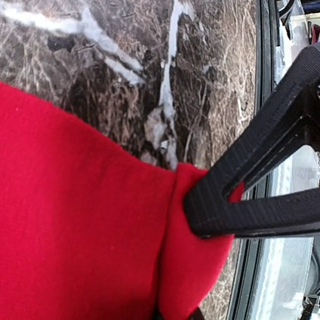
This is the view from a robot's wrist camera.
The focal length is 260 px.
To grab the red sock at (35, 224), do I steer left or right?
left
